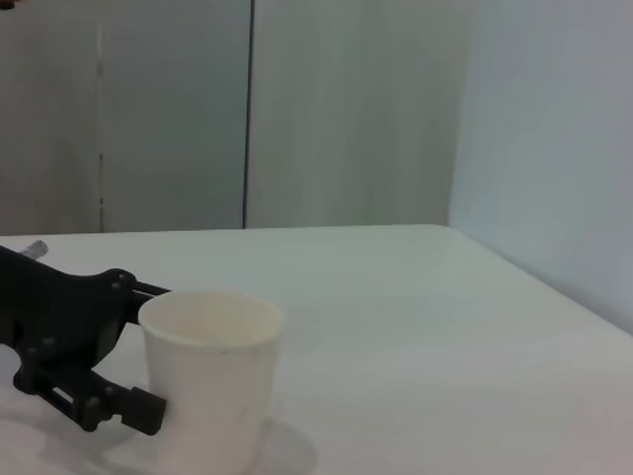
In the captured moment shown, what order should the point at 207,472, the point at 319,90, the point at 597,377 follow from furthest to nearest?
the point at 319,90 > the point at 597,377 > the point at 207,472

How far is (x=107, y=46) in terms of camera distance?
5.959 feet

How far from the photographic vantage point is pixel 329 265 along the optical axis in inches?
30.30

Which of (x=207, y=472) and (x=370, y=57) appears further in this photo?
(x=370, y=57)

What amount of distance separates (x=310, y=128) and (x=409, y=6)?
43.0 cm

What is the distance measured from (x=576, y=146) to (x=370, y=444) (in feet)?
1.258

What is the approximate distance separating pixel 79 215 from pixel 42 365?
159.4cm

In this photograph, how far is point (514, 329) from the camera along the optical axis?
2.173 ft

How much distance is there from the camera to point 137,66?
6.052 ft

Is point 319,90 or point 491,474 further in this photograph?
point 319,90

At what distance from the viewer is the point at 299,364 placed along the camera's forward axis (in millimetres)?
564

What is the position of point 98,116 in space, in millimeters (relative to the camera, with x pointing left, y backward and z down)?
(496, -1862, -277)

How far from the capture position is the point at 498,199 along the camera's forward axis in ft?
2.770

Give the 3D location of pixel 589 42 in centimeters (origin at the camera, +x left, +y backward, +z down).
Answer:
(-23.9, -70.4, -17.1)

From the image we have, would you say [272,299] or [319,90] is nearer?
[272,299]

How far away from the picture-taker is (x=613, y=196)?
0.689 metres

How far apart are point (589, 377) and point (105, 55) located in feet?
4.891

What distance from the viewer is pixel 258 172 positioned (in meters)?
1.952

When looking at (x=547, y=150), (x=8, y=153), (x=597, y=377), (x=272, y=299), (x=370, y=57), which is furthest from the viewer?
(x=8, y=153)

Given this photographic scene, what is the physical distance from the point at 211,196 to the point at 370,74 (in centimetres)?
70.4

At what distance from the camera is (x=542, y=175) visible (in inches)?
30.47

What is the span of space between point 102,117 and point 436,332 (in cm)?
139.9

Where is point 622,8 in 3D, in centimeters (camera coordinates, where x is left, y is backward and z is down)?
(-25.3, -66.5, -18.9)
